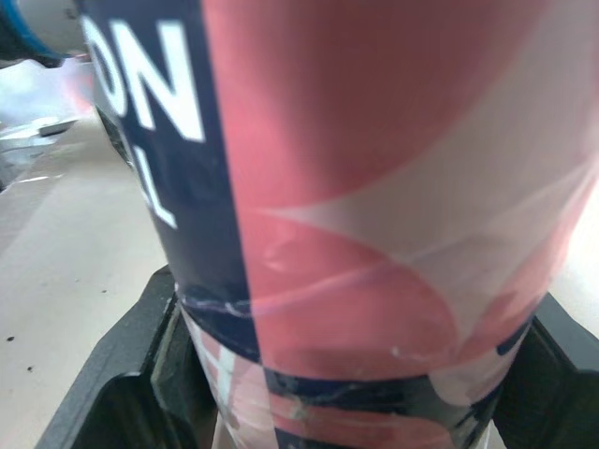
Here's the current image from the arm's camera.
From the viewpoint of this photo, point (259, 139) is 3.9 centimeters away.
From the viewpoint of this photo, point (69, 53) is 21.4 centimeters away.
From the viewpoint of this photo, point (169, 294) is 6.8 centimeters away.
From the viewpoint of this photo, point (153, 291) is 6.9 centimeters away.
